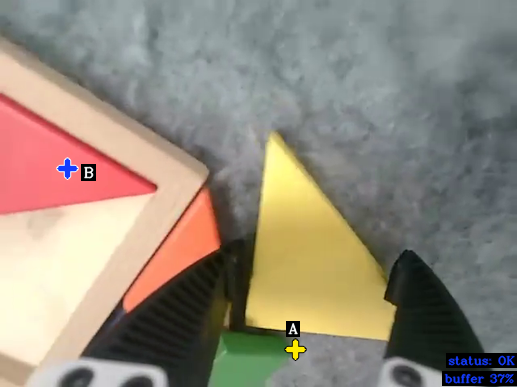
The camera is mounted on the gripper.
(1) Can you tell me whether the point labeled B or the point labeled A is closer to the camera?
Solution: point labeled B
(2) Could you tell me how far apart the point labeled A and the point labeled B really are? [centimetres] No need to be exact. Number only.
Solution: 11
